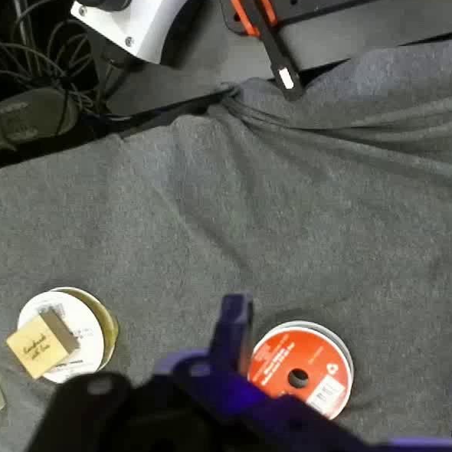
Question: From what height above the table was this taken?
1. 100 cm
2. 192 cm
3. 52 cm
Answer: 3

